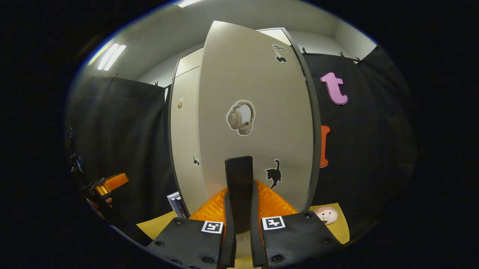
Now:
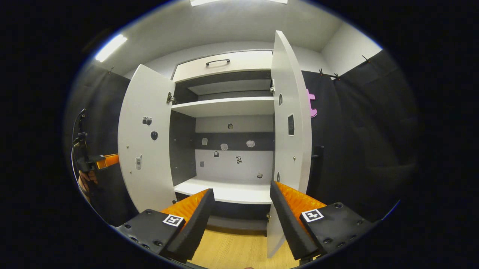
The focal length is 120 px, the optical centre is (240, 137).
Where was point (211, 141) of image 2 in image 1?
hidden
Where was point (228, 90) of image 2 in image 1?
hidden
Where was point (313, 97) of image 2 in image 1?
[340, 81]
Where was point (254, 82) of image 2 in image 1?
hidden
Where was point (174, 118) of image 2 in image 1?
hidden
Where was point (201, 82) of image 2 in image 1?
hidden
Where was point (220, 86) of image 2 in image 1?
hidden
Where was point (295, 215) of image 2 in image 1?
on the gripper
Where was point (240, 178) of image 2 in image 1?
hidden
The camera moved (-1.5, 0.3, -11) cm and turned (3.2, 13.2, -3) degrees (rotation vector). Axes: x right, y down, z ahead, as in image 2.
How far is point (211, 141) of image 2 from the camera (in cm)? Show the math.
Same point in image 1: hidden, so can't triangulate
Depth by eye ~ 76.2 cm
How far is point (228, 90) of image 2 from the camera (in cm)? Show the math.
Same point in image 1: hidden, so can't triangulate
Depth by eye ~ 70.9 cm
